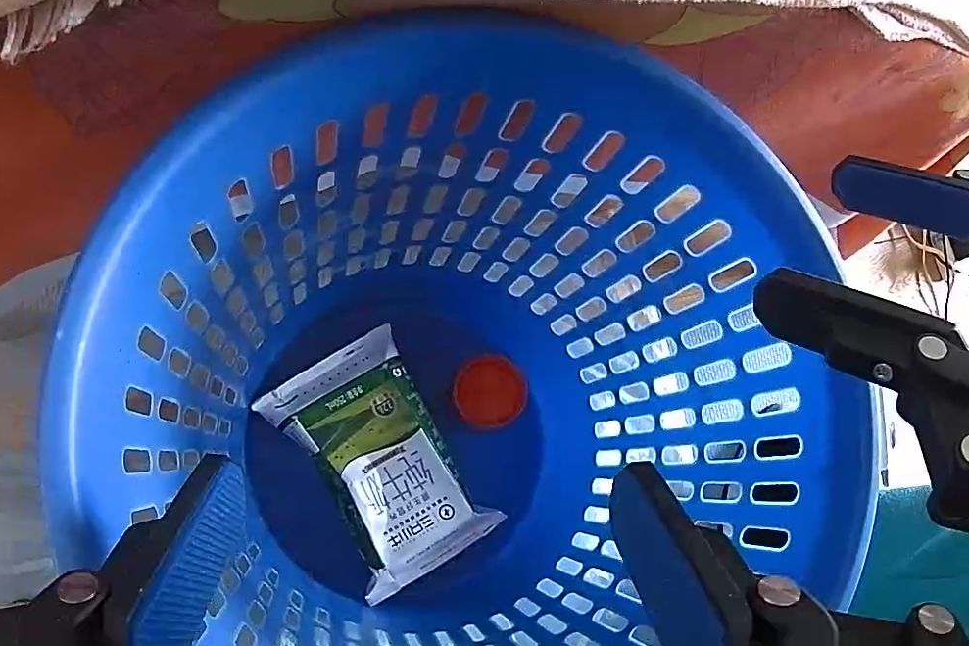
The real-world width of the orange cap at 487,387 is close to 0.047 meters.
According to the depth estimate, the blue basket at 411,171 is 0.236 meters from the camera.
